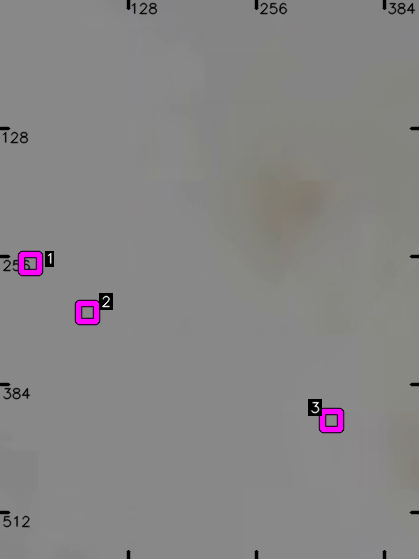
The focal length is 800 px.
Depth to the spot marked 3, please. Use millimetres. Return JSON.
{"estimate_mm": 632}
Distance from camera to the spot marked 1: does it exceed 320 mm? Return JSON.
{"estimate": true}
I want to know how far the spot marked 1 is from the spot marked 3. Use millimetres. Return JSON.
{"estimate_mm": 280}
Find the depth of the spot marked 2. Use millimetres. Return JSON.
{"estimate_mm": 663}
